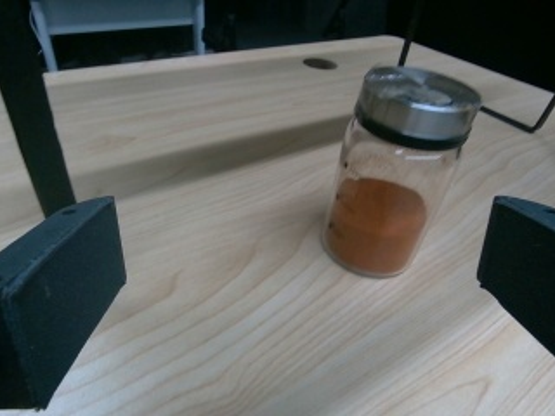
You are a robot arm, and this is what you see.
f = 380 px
> What's the depth of the jar @ <396, 174> in this frame (centimetres)?
Approx. 21.8 cm
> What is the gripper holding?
Nothing
> Which one is farther, camera-wise: the surface at <181, 181> or the surface at <363, 375>?
The surface at <181, 181>
> Which of these is closer to the viewer: the surface at <245, 160> or the surface at <276, 276>?
The surface at <276, 276>
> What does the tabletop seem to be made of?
It seems to be made of light wood or a wood-look laminate.
> What depth would a depth sensor at the camera report for the surface at <332, 54> (centimetres)?
Approx. 68.5 cm
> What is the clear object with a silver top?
A jar of reddish-brown powder
